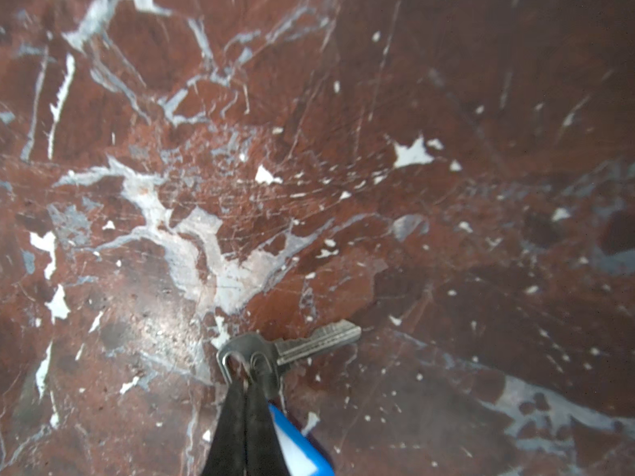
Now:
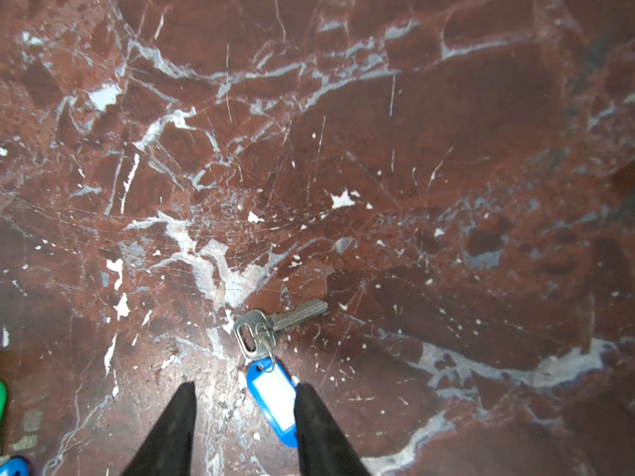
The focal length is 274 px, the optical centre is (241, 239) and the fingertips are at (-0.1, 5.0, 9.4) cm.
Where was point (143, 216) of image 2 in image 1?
[85, 166]
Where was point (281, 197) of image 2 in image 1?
[312, 144]
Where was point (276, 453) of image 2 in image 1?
out of view
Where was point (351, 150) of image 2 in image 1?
[437, 67]
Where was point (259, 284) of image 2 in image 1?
[269, 281]
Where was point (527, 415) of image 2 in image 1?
out of view
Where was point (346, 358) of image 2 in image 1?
[390, 392]
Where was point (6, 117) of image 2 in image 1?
out of view
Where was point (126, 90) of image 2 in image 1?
out of view
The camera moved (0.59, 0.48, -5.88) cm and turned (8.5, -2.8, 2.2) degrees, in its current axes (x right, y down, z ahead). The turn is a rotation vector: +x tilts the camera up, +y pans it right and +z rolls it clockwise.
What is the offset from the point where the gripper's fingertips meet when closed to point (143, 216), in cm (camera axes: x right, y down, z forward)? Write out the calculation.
Match in image 1: (85, 166)
Lens distortion: small
With the camera's turn undone = (85, 166) rotated by (-8.5, 2.8, -2.2) degrees = (104, 215)
Parallax in x = 104 − 143 = -39 px
Pixels from centre = 104 − 241 = -137 px
Depth = (focal length × move right − pixels from centre × move ahead) / parallax = (274 × 0.59 − (-137) × (-5.88)) / (-39) = (161.66 − 805.56) / (-39) = -643.9 / (-39) = 16.5 cm
Right of the camera = (x − centre x) × depth / focal length = (143 − 241) × 16.5 / 274 = -5.9 cm
Down from the camera = (y − centre y) × depth / focal length = (216 − 239) × 16.5 / 274 = -1.4 cm
Offset = (right, down, depth) − fingertips = (-5.9, -1.4, 16.5) − (-0.1, 5.0, 9.4) = (-5.8, -6.4, 7.1) cm
Between the fingers? no
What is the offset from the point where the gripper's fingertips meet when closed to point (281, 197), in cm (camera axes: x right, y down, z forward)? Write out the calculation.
Match in image 1: (312, 144)
Lens distortion: small
With the camera's turn undone = (312, 144) rotated by (-8.5, 2.8, -2.2) degrees = (321, 184)
Parallax in x = 321 − 281 = 40 px
Pixels from centre = 321 − 241 = 80 px
Depth = (focal length × move right − pixels from centre × move ahead) / parallax = (274 × 0.59 − 80 × (-5.88)) / 40 = (161.66 − (-470.4)) / 40 = 632.06 / 40 = 15.8 cm
Right of the camera = (x − centre x) × depth / focal length = (281 − 241) × 15.8 / 274 = 2.3 cm
Down from the camera = (y − centre y) × depth / focal length = (197 − 239) × 15.8 / 274 = -2.4 cm
Offset = (right, down, depth) − fingertips = (2.3, -2.4, 15.8) − (-0.1, 5.0, 9.4) = (2.4, -7.4, 6.4) cm
Between the fingers? no
